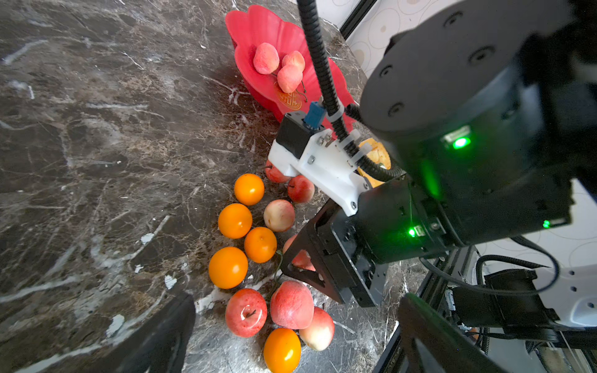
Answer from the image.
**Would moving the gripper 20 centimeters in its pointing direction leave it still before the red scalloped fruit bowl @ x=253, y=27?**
Yes.

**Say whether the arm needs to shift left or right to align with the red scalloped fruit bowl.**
Left.

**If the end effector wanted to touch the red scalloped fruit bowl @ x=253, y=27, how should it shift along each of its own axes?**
Left by 6.8 centimeters, up by 15.0 centimeters, forward by 35.3 centimeters.

